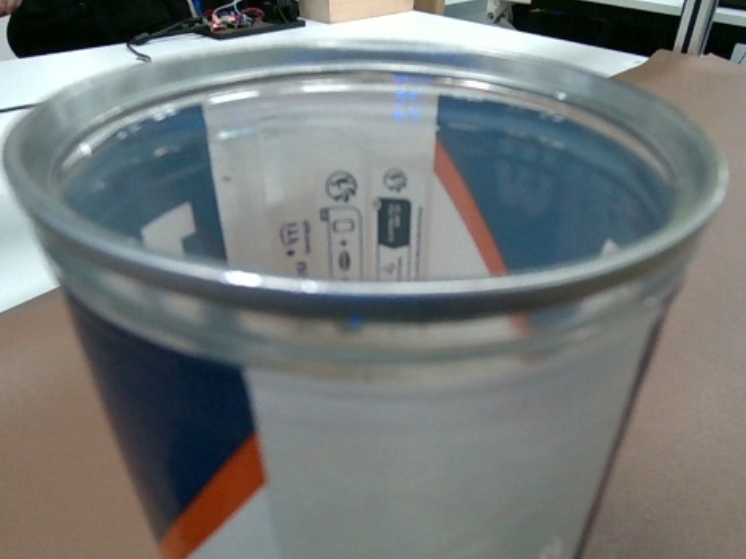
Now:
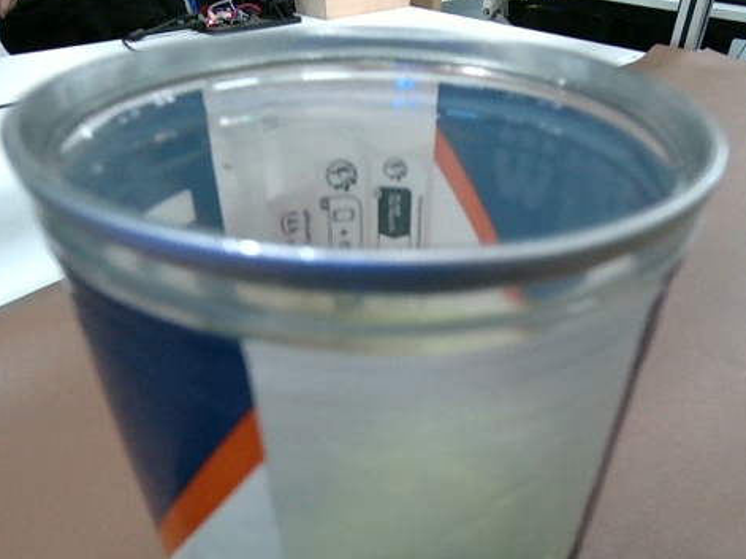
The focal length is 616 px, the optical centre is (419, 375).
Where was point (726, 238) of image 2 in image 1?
[729, 244]
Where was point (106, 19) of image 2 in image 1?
[112, 22]
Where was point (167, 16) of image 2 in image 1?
[171, 20]
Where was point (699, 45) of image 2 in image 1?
[702, 50]
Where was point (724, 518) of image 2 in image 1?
[728, 526]
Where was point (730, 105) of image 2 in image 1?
[733, 110]
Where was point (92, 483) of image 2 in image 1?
[96, 489]
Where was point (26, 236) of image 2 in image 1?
[30, 240]
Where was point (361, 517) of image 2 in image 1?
[371, 534]
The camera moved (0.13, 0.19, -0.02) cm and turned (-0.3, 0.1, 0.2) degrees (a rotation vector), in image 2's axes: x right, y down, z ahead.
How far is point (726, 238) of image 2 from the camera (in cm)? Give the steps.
Same point in image 1: (729, 244)
Lens distortion: small
Corrected for the turn = (729, 244) rotated by (0.3, -0.1, -0.2) degrees = (728, 240)
Shift in x = 728 - 726 = 2 px, too small to triangulate
Depth ≈ 51.7 cm
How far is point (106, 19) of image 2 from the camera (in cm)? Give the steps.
Same point in image 1: (112, 22)
Lens distortion: small
Corrected for the turn = (112, 22) rotated by (0.3, -0.1, -0.2) degrees = (108, 18)
Shift in x = 108 - 106 = 2 px, too small to triangulate
Depth ≈ 105.4 cm
